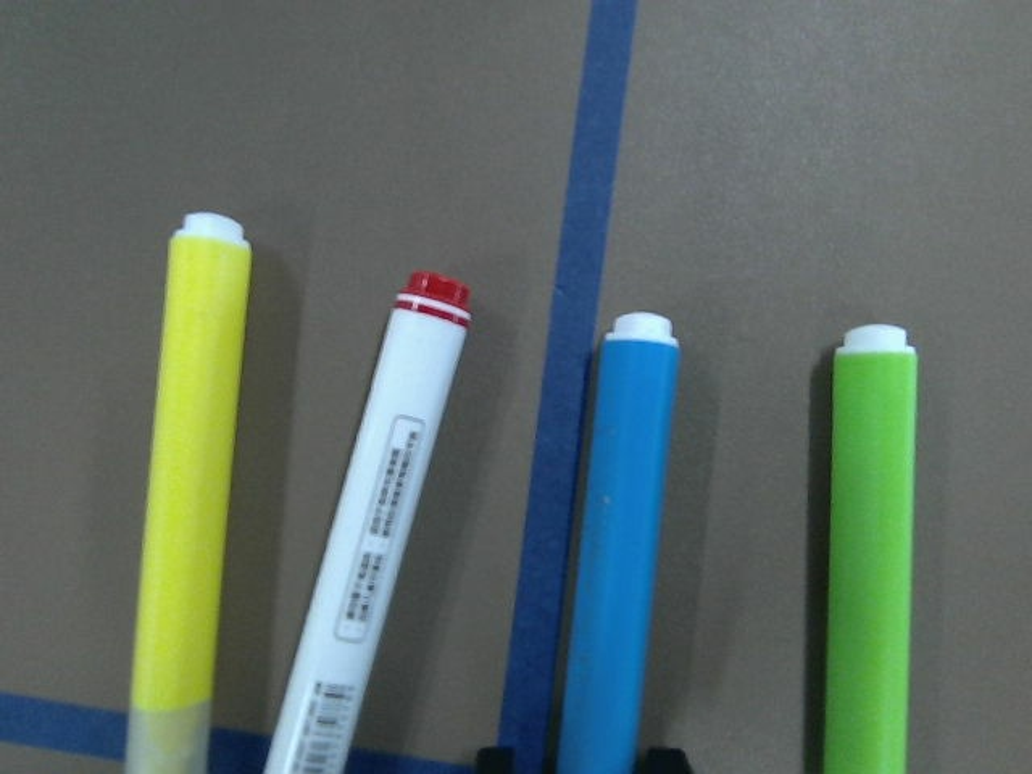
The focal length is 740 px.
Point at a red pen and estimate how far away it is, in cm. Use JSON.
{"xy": [379, 565], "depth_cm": 14.3}
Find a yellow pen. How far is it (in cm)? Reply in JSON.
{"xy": [189, 484], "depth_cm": 14.7}
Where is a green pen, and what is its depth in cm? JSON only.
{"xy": [873, 547], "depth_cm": 14.6}
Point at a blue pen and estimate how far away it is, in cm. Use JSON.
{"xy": [621, 531], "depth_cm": 14.4}
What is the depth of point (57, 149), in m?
0.163
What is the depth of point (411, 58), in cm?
16.4
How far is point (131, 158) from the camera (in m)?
0.163
